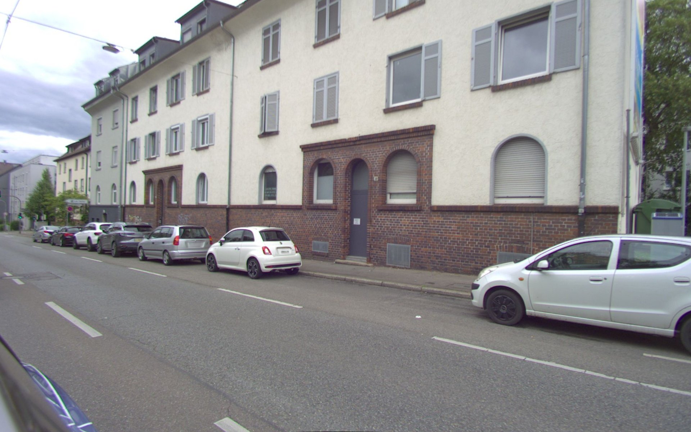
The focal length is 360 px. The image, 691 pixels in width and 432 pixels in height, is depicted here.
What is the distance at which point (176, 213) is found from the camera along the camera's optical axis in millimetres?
22089

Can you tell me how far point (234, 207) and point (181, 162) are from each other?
6597 millimetres

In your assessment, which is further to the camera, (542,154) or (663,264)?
(542,154)

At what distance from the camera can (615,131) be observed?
7.93m

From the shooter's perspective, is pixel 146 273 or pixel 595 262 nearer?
pixel 595 262

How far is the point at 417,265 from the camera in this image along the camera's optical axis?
11.1 m

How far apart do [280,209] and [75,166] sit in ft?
161

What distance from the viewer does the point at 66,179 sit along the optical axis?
53.0m

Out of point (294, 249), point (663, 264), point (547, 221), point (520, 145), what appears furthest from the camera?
point (294, 249)

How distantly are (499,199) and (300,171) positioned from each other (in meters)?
7.92

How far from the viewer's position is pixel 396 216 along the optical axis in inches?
456

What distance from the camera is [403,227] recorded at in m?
11.4

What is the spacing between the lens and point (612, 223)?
790 cm

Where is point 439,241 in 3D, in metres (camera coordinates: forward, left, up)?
(10.56, -2.92, -0.75)

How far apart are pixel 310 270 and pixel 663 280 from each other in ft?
29.1

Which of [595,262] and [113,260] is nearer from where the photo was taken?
[595,262]

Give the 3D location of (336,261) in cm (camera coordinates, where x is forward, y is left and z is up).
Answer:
(1305, 12, -164)

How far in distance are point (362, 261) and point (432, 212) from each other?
124 inches

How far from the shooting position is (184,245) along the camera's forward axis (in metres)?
13.4

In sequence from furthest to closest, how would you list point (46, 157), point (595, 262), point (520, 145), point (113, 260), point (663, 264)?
point (46, 157), point (113, 260), point (520, 145), point (595, 262), point (663, 264)

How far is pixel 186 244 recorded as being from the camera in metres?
13.1

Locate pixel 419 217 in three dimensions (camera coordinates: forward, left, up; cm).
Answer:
(1101, -244, -8)

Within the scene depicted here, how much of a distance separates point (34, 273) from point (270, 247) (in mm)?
7590
